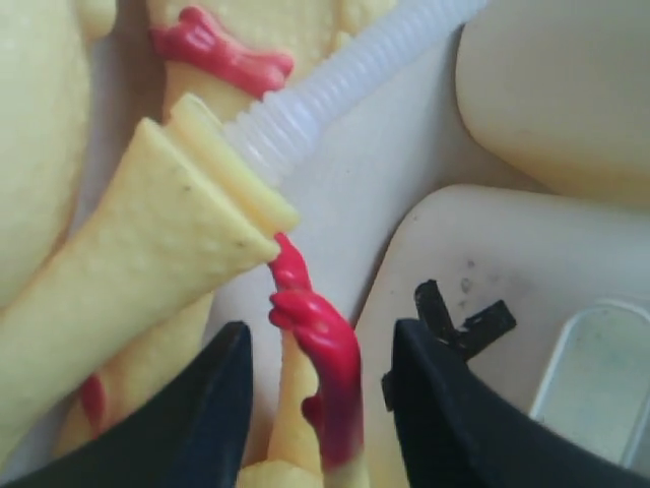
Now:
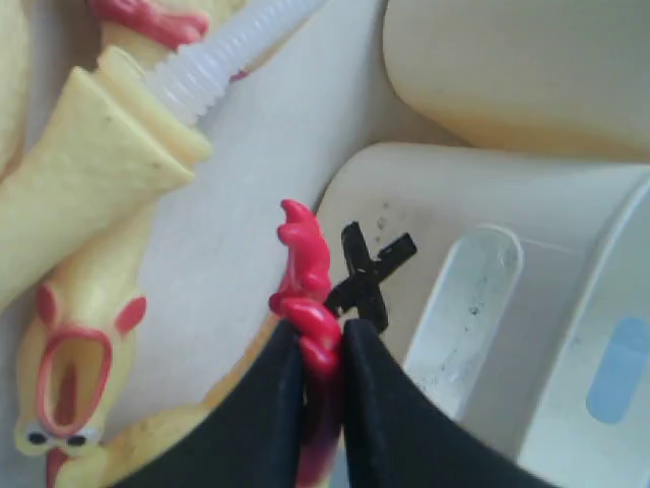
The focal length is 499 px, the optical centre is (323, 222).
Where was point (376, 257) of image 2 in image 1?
[461, 327]
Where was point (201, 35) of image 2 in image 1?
[286, 77]
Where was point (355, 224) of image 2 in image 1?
[432, 282]
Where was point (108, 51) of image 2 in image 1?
[182, 100]
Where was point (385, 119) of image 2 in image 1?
[455, 160]
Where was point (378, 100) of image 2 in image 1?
[448, 139]
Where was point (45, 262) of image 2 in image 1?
[96, 358]
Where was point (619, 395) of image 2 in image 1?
out of view
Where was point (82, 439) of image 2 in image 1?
out of view
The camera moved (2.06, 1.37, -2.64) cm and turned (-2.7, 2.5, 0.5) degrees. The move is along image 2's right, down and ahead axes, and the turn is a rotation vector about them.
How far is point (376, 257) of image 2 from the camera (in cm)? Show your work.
Match in image 1: (461, 327)
Lens distortion: small
With the camera's turn undone = (461, 327) rotated by (2.7, -2.5, -0.5) degrees = (438, 301)
Shift in x = 438 - 376 = 62 px
Pixels from centre = 438 - 323 = 115 px
Depth = (focal length * move right - pixels from centre * move ahead) / shift = (499 * 2.06 - 115 * (-2.64)) / 62 = (1027.94 - (-303.6)) / 62 = 1331.54 / 62 = 21.5 cm
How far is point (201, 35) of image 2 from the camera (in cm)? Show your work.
Match in image 1: (286, 77)
Lens distortion: small
With the camera's turn undone = (286, 77) rotated by (2.7, -2.5, -0.5) degrees = (262, 51)
Shift in x = 262 - 201 = 61 px
Pixels from centre = 262 - 323 = -61 px
Depth = (focal length * move right - pixels from centre * move ahead) / shift = (499 * 2.06 - (-61) * (-2.64)) / 61 = (1027.94 - 161.04) / 61 = 866.9 / 61 = 14.2 cm
